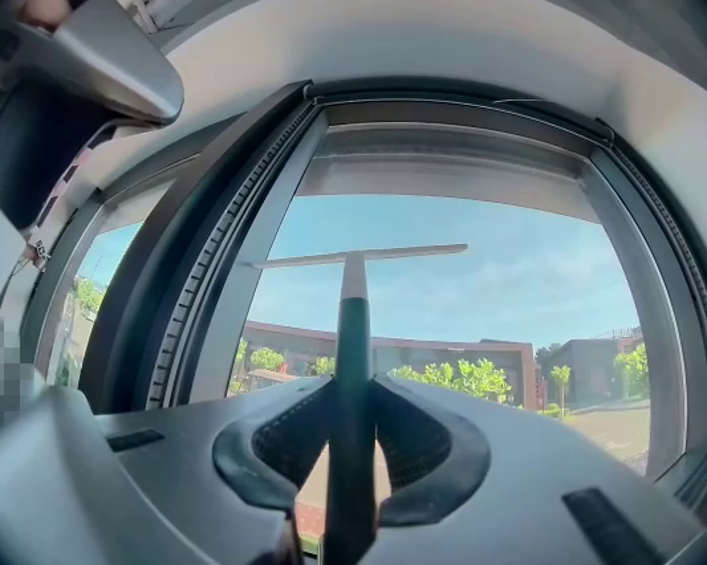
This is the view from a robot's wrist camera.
In terms of distance to the camera, which is greater: the spot at pixel (445,171) or the spot at pixel (199,366)?
Answer:
the spot at pixel (445,171)
What distance separates the spot at pixel (315,383) from the camera?
Answer:
about 9.5 centimetres
farther from camera: the spot at pixel (279,166) than the spot at pixel (187,171)? True or false?
Answer:
true
Which has the lower depth value, the spot at pixel (507,190) or the spot at pixel (264,182)?
Answer:
the spot at pixel (264,182)
